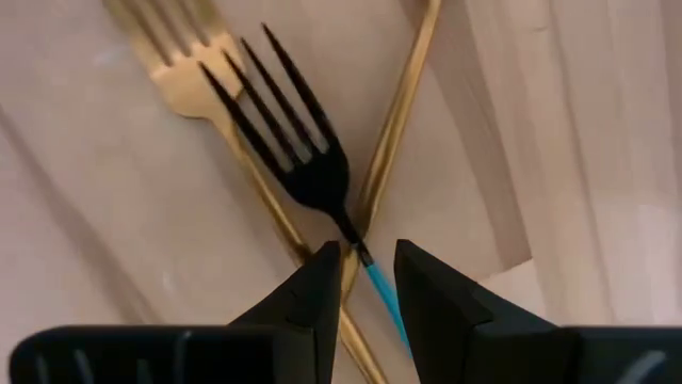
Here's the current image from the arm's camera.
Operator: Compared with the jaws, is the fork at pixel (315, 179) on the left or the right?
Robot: left
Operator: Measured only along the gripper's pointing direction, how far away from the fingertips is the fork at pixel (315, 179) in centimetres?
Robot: 1.1 cm
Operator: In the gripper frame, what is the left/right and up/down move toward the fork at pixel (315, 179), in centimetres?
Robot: left 1.8 cm and up 2.0 cm
